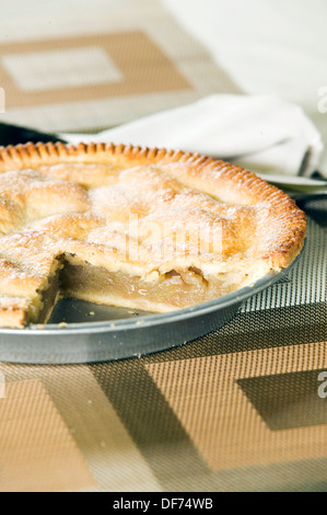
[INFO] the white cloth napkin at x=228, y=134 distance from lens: 65.3 cm
